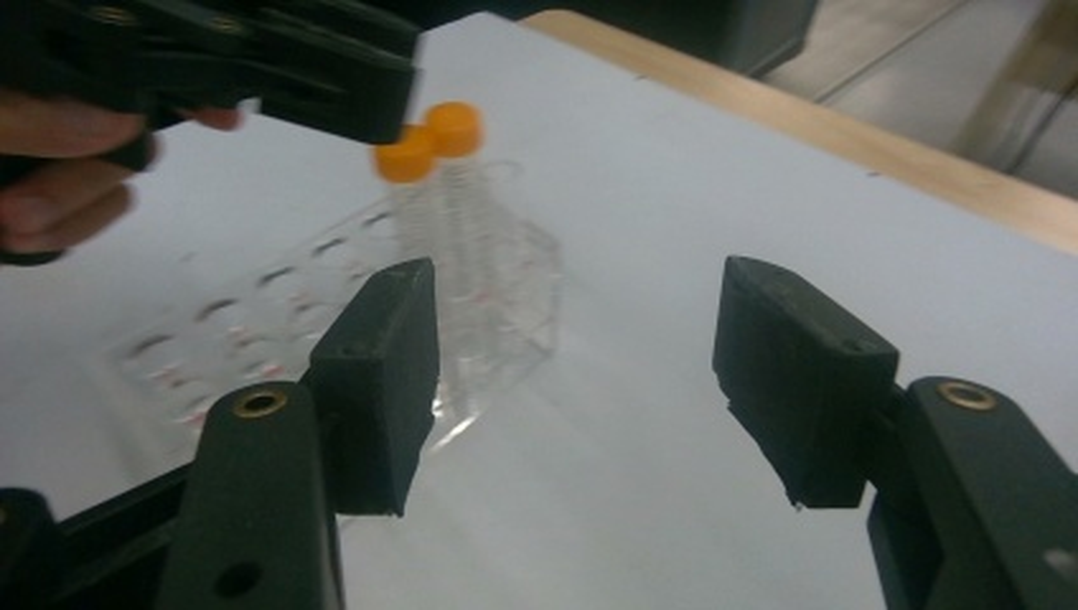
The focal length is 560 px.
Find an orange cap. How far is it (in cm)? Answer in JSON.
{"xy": [453, 120], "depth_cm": 19.3}
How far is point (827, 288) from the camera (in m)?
0.31
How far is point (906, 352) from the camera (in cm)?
27.7
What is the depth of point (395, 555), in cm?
21.1
